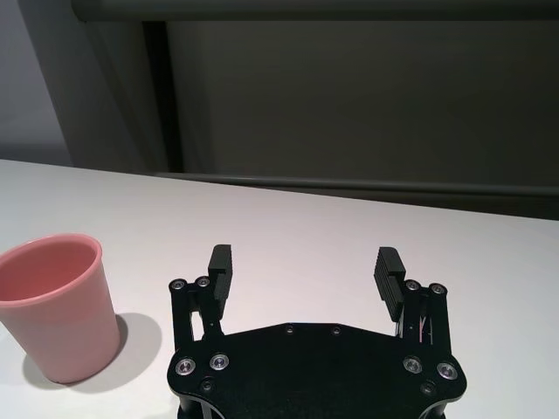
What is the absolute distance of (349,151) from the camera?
935 mm

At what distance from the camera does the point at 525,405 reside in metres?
0.220

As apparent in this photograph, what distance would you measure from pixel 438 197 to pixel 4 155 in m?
0.958

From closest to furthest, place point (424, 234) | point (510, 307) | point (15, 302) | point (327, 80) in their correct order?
1. point (15, 302)
2. point (510, 307)
3. point (424, 234)
4. point (327, 80)

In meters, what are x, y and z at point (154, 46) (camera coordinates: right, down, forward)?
(-0.328, -0.430, 0.881)

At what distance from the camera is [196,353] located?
0.108 metres

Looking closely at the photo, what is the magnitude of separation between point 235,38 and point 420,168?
586 millimetres

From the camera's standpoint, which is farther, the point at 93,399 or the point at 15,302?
the point at 93,399

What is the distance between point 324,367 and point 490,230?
0.370 m

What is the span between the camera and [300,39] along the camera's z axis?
80.5 cm

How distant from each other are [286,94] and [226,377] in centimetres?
84.9

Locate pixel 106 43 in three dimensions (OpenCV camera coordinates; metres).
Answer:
(-0.363, -0.354, 0.709)

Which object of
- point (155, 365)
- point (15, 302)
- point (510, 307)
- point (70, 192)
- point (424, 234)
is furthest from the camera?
point (70, 192)

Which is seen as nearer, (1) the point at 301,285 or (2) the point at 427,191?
(1) the point at 301,285

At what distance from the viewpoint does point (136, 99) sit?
0.840 m

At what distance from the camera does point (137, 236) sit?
1.262 ft

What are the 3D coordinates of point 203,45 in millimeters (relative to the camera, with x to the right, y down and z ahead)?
(-190, -410, 837)

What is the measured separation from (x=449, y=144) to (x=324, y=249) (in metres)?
0.697

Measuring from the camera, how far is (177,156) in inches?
40.68

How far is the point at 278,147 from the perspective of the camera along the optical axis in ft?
3.117

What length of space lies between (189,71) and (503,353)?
2.876 ft

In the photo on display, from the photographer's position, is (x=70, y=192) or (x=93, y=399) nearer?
(x=93, y=399)

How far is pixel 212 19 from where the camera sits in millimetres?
617
